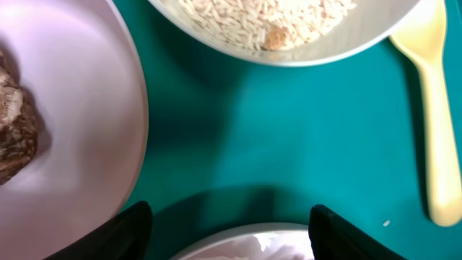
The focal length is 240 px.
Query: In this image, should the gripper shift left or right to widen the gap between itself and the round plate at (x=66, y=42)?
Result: right
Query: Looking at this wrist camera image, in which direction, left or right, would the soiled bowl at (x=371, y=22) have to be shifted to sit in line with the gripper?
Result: left
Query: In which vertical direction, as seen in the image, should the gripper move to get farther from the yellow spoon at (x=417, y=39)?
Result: down
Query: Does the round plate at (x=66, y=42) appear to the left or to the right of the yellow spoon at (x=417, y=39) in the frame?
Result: left
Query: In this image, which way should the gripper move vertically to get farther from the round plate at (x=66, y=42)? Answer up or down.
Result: down
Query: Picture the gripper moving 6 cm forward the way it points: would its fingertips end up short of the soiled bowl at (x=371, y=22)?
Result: no
